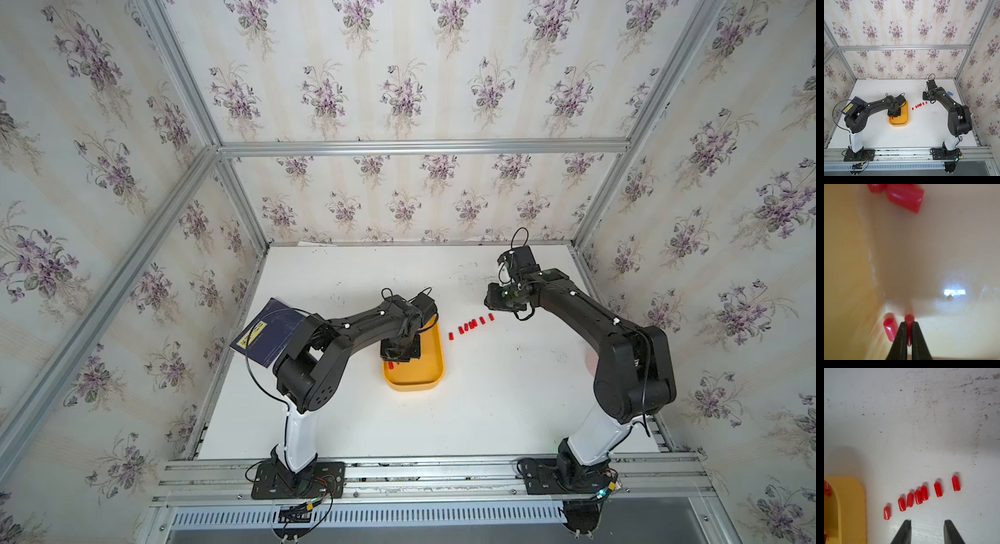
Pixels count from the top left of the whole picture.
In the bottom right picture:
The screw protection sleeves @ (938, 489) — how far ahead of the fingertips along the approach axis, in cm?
9.2

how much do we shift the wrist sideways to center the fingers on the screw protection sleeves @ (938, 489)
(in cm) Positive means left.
-2.2

